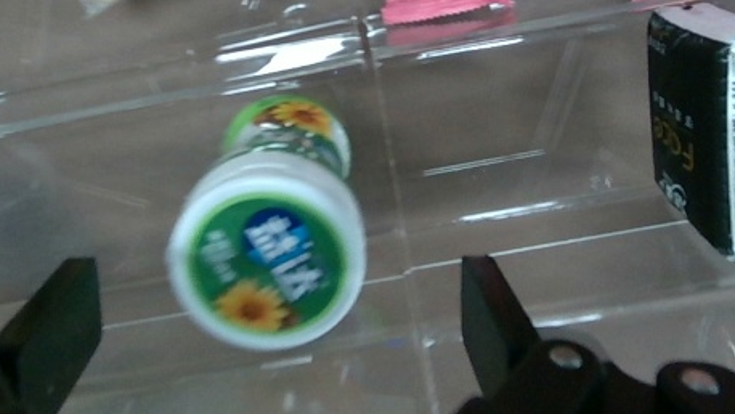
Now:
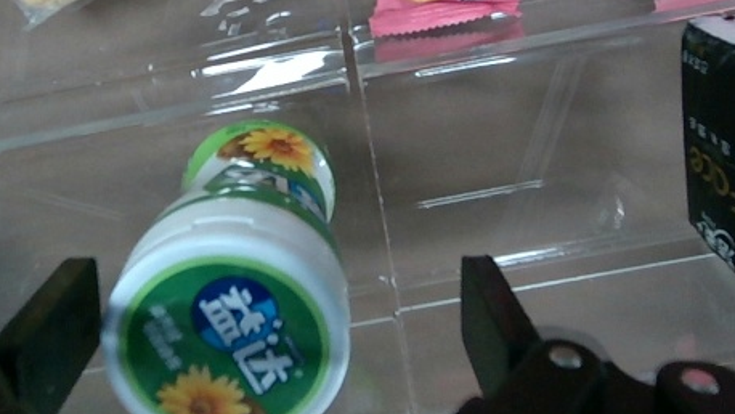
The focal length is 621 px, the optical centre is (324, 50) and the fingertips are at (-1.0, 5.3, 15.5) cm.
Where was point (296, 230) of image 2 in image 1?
[320, 174]
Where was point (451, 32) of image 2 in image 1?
[453, 21]
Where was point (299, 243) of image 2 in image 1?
[323, 184]
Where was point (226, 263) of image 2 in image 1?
[267, 198]
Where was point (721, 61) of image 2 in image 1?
[675, 43]
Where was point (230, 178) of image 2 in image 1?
[265, 138]
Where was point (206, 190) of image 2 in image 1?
[247, 146]
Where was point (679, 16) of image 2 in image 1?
[651, 6]
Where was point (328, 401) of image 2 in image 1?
[347, 308]
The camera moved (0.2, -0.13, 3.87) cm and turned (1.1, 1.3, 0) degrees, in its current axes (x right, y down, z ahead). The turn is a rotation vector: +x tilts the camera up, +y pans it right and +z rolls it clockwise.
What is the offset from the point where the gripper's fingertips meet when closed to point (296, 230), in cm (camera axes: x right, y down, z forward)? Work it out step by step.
Match in image 1: (320, 174)
Lens distortion: small
Corrected for the turn = (320, 174) rotated by (-1.1, -1.3, 0) degrees = (306, 187)
Parallax in y = 187 - 230 = -43 px
Pixels from centre = 187 - 50 = 137 px
Depth = (focal length * move down - pixels from centre * move ahead) / parallax = (621 * (-0.13) - 137 * 3.87) / (-43) = (-80.73 - 530.19) / (-43) = -610.92 / (-43) = 14.2 cm
Right of the camera = (x - centre x) * depth / focal length = (296 - 324) * 14.2 / 621 = -0.6 cm
Down from the camera = (y - centre y) * depth / focal length = (230 - 50) * 14.2 / 621 = 4.1 cm
Offset = (right, down, depth) - fingertips = (-0.6, 4.1, 14.2) - (-1.0, 5.3, 15.5) = (0.4, -1.2, -1.3) cm
Would the fingertips close on that exact spot? maybe
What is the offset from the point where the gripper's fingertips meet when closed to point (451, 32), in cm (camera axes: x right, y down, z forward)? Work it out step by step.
Match in image 1: (453, 21)
Lens distortion: small
Corrected for the turn = (453, 21) rotated by (-1.1, -1.3, 0) degrees = (438, 33)
Parallax in x = 438 - 451 = -13 px
Pixels from centre = 438 - 324 = 114 px
Depth = (focal length * move right - pixels from centre * move ahead) / parallax = (621 * 0.2 - 114 * 3.87) / (-13) = (124.2 - 441.18) / (-13) = -316.98 / (-13) = 24.4 cm
Right of the camera = (x - centre x) * depth / focal length = (451 - 324) * 24.4 / 621 = 5.0 cm
Down from the camera = (y - centre y) * depth / focal length = (32 - 50) * 24.4 / 621 = -0.7 cm
Offset = (right, down, depth) - fingertips = (5.0, -0.7, 24.4) - (-1.0, 5.3, 15.5) = (6.0, -6.0, 8.9) cm
Would the fingertips close on that exact spot? no
